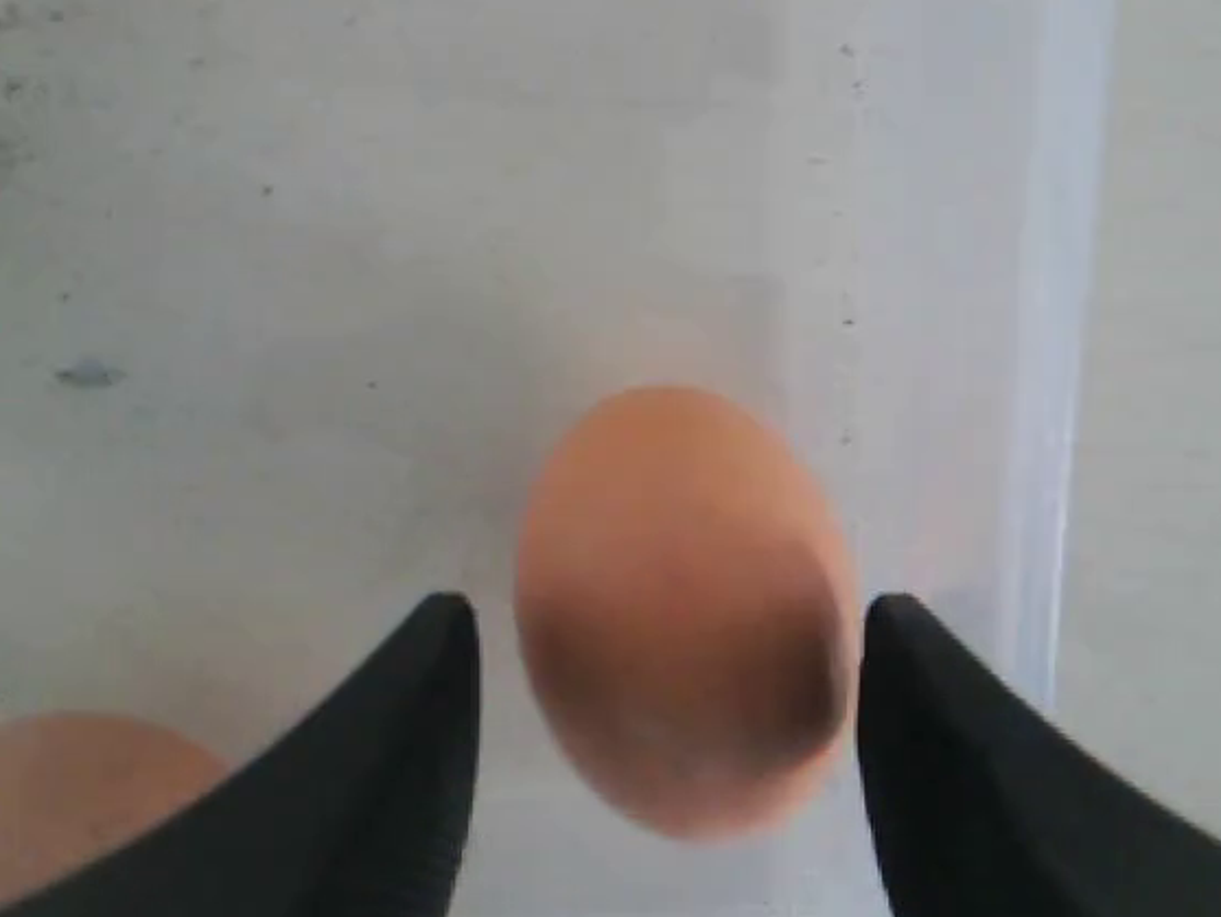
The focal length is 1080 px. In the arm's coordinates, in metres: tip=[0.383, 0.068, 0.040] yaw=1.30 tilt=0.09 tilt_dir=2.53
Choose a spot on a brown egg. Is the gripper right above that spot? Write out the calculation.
Brown egg: at (681, 736)
Where the gripper would land: (685, 672)
Offset right in the image ≈ -0.001 m
Offset up in the image ≈ -0.005 m
Image right, in the arm's axes = (cos(yaw), sin(yaw)) = (cos(1.30), sin(1.30)) = (0.267, 0.964)
Image up, in the arm's axes = (-sin(yaw), cos(yaw)) = (-0.964, 0.267)
Move = offset right × image right + offset up × image up = -0.001 × (0.267, 0.964) + (-0.005) × (-0.964, 0.267) = (0.005, -0.002) m
Target = tip + move = (0.383, 0.068) + (0.005, -0.002) = (0.388, 0.066) m
Length of the move = √(0.005² + (-0.002)²) = 0.005 m
Lined up (within 0.02 m)? 0.005 < 0.02, so yes
